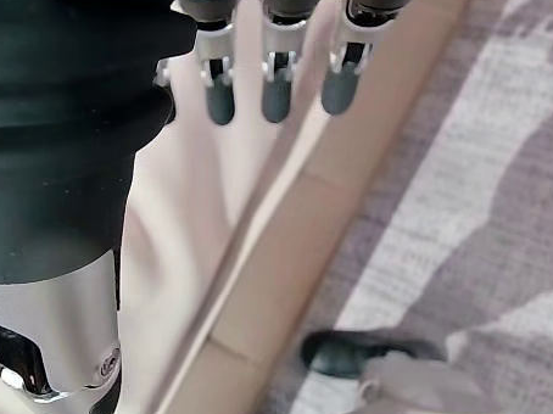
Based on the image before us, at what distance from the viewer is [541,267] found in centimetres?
55.0

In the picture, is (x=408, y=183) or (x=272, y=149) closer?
(x=272, y=149)

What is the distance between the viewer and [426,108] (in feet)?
1.999

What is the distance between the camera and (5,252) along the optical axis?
5.2 cm

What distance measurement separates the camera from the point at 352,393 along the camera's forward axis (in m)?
0.582

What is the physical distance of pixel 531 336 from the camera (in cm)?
54.3

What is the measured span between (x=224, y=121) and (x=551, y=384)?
0.563 metres

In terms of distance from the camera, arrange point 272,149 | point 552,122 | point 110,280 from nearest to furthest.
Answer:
point 110,280 < point 272,149 < point 552,122

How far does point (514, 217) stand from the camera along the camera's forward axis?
0.564 m

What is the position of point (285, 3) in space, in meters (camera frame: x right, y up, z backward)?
(0.003, 0.067, -0.131)

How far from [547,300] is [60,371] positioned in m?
0.617

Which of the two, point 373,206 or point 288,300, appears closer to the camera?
point 288,300

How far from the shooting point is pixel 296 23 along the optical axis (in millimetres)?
151

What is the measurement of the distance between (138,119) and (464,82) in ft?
2.090

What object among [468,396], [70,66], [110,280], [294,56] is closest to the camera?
[70,66]

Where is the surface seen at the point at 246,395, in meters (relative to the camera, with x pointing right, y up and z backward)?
(-0.032, -0.198, -0.400)

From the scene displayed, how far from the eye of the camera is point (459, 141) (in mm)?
593

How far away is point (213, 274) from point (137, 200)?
0.419 ft

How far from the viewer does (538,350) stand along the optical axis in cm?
54.0

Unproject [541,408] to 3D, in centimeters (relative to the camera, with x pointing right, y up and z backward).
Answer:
(32.9, -25.4, -53.1)

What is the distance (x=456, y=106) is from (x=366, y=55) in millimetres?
493

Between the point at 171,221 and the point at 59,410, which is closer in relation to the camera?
the point at 59,410

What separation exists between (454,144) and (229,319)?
41.1 cm
